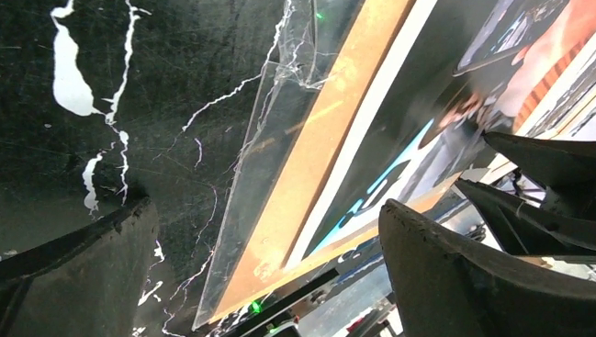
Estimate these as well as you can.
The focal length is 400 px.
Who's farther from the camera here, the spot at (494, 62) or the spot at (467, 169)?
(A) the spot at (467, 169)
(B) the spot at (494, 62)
(A) the spot at (467, 169)
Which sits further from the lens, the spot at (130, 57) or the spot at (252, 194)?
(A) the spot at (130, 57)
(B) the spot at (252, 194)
(B) the spot at (252, 194)
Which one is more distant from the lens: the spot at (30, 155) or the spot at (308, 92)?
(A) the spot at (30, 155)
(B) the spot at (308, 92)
(B) the spot at (308, 92)
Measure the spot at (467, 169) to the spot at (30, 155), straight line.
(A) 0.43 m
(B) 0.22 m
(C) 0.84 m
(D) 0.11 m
(A) 0.43 m
